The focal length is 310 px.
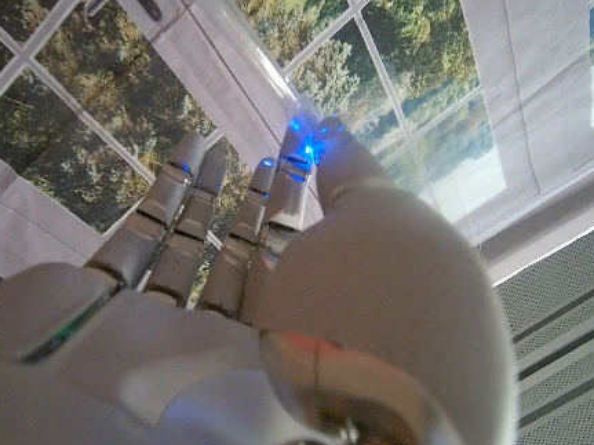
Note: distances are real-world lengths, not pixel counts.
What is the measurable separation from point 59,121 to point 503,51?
591 millimetres

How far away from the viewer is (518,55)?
489mm

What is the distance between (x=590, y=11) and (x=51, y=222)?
784 mm

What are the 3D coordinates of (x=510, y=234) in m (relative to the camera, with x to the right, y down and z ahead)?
(0.404, 0.024, 0.660)

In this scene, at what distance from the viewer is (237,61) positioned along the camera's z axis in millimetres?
377

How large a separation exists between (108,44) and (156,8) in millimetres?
65

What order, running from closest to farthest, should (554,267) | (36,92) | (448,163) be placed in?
(36,92) → (448,163) → (554,267)

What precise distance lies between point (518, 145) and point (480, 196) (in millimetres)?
90

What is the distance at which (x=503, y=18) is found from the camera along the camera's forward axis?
45.6 centimetres

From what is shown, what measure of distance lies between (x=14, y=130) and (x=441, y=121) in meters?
0.58

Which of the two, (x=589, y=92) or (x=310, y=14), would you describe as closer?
(x=310, y=14)

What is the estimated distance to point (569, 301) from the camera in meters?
1.20

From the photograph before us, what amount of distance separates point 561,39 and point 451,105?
0.16m

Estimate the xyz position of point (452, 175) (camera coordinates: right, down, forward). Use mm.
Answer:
(253, -71, 560)

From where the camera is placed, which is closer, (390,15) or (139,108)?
(139,108)

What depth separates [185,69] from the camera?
0.36m

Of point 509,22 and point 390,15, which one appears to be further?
point 509,22

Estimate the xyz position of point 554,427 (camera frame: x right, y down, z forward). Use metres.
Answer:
(0.746, 0.562, 1.004)

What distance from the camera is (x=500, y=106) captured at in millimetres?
521

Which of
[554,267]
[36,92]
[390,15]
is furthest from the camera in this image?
[554,267]

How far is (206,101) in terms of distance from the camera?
15.20 inches

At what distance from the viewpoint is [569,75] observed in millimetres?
527

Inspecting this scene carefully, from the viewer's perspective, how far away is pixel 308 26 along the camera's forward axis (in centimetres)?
38.6
